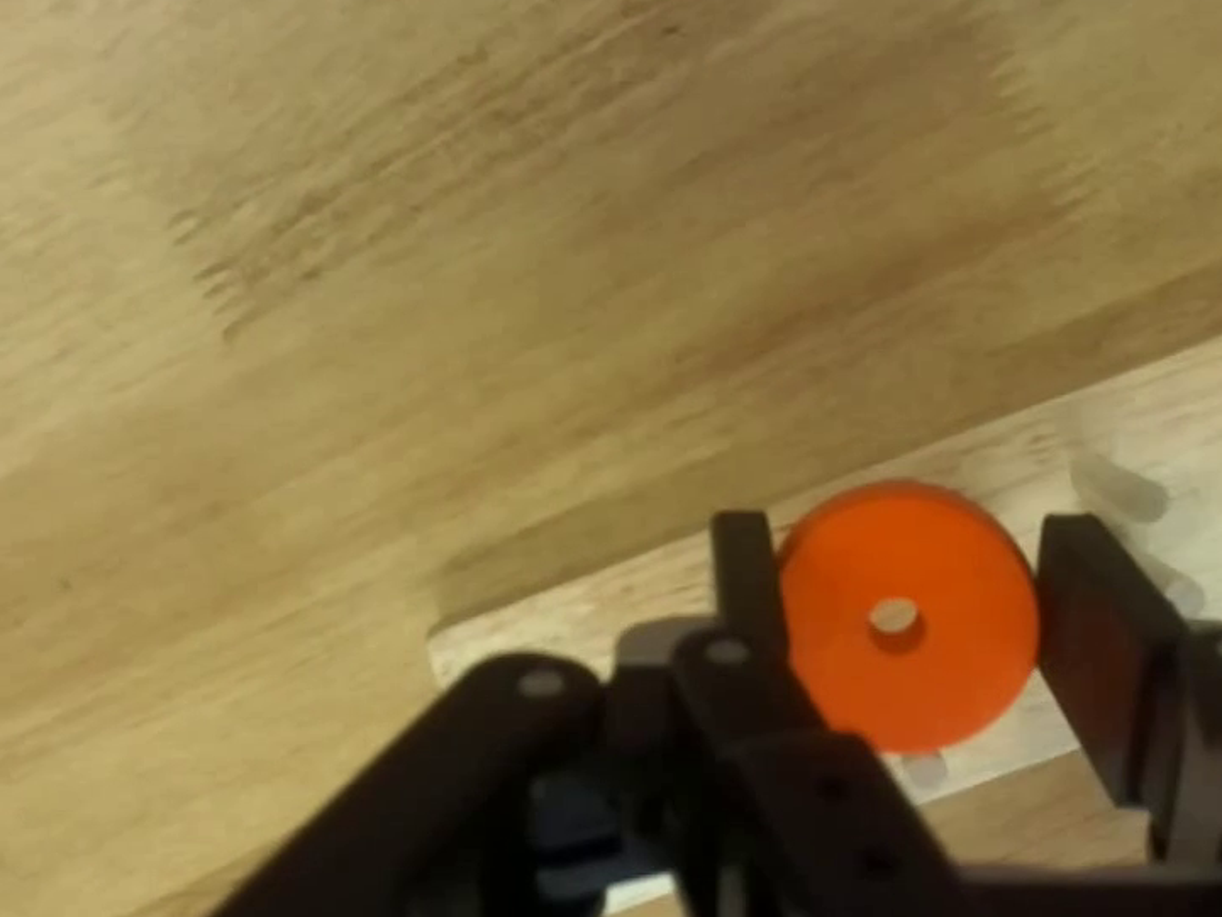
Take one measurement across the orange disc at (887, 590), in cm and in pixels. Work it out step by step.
True size ≈ 3.7 cm
Endpoints: (817, 506), (997, 721)
Apparent size = √((997 - 817)² + (721 - 506)²) = 280 px
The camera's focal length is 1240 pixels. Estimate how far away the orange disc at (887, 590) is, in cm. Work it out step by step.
Distance = focal length × true size / apparent size = 1240 × 3.7 / 280 = 16.4 cm
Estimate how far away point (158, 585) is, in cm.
21.3
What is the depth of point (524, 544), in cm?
20.9
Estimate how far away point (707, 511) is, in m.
0.207
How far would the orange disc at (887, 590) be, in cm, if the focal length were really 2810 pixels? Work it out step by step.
Distance = focal length × true size / apparent size = 2810 × 3.7 / 280 = 37.1 cm
